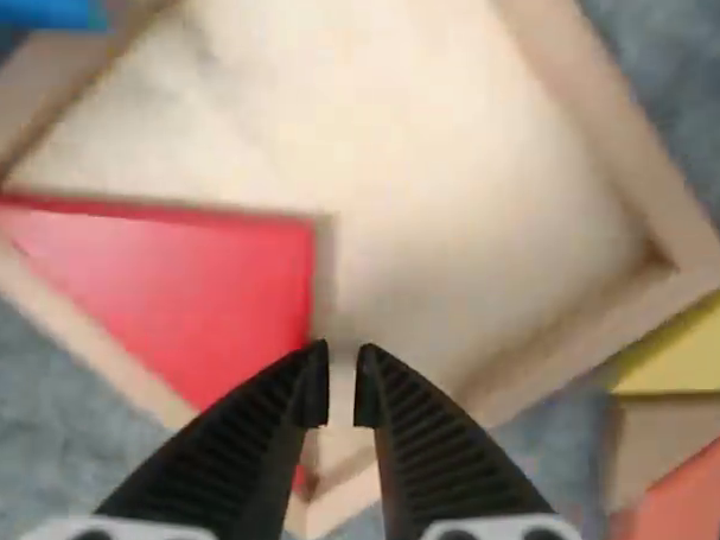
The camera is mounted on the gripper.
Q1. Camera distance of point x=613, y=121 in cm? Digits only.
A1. 10.4

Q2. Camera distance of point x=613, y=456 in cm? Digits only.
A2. 13.2

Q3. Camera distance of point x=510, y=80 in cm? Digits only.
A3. 10.5

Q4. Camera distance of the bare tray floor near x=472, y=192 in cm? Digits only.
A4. 11.3

